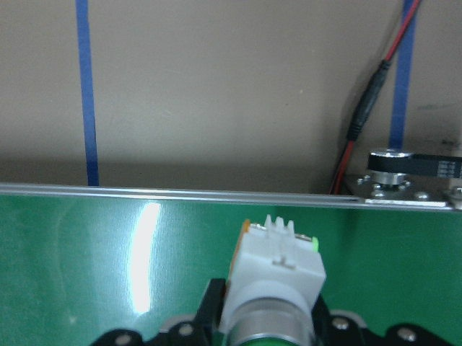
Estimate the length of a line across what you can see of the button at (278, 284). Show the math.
Real span ≈ 3.7 cm
Endpoints: (228, 277), (320, 291)
Span in the image = √((320 − 228)² + (291 − 277)²) = 93 px
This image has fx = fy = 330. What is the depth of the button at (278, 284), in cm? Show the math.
Distance from the camera = focal length × real span ÷ span in the image = 330 × 3.7 ÷ 93 = 13.1 cm
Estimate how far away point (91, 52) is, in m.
0.259
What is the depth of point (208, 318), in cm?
12.1
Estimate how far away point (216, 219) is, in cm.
20.9
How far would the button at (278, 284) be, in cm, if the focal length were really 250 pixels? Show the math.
Distance from the camera = focal length × real span ÷ span in the image = 250 × 3.7 ÷ 93 = 9.9 cm
